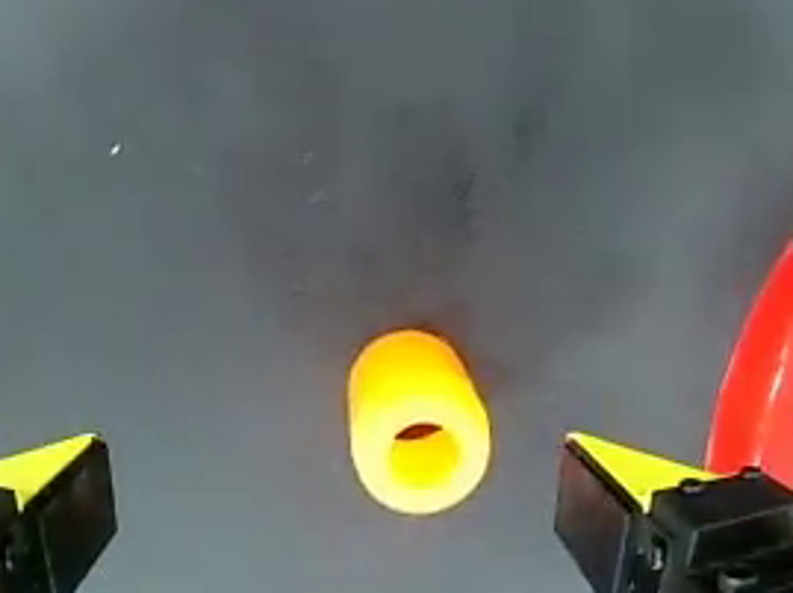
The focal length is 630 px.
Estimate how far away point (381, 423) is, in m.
0.112
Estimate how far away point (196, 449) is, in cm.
16.7
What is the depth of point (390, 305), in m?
0.165
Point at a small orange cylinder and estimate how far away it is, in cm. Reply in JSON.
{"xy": [423, 417], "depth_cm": 11.1}
